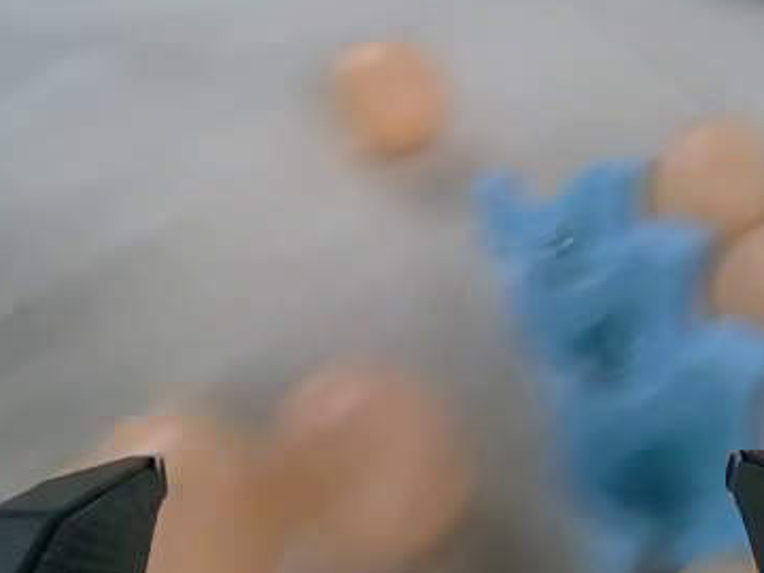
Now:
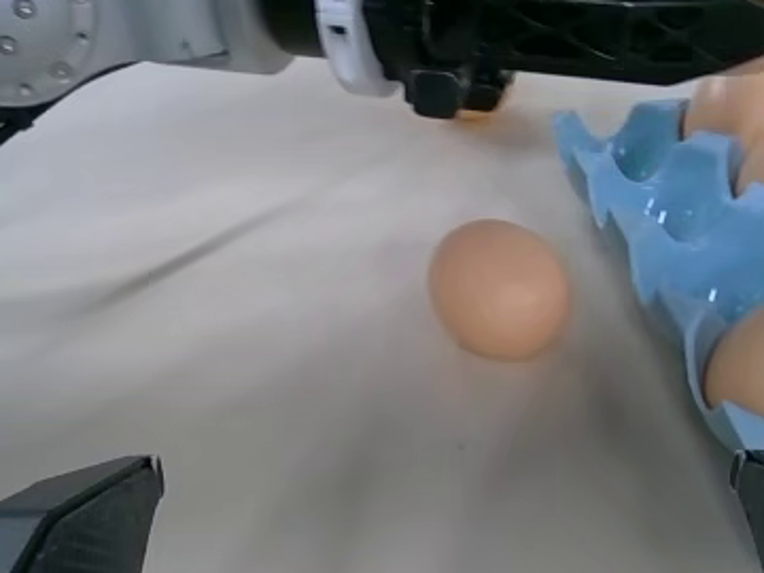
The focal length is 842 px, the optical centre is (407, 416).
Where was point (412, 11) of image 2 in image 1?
moved
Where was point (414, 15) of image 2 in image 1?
moved
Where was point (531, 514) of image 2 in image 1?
out of view
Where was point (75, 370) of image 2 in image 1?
out of view
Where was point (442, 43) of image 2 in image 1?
moved
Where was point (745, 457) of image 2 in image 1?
on the gripper
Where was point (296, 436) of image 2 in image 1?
out of view
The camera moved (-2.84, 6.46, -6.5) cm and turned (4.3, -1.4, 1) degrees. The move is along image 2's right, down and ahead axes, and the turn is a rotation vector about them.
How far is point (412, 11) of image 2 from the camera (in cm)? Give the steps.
Same point in image 1: it moved, so can't triangulate
Depth by eye ≈ 20.4 cm
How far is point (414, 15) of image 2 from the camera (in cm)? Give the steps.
Same point in image 1: it moved, so can't triangulate
Depth by eye ≈ 20.5 cm
